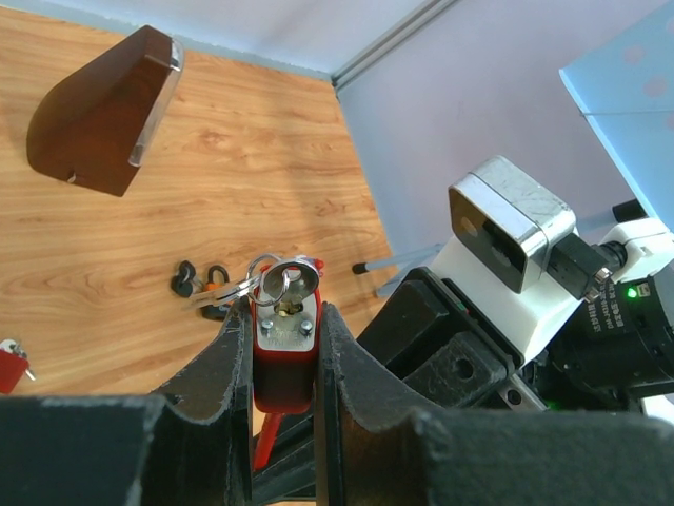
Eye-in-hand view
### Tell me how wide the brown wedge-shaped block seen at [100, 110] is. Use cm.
11.0cm

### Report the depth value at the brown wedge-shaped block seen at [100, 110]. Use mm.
420mm

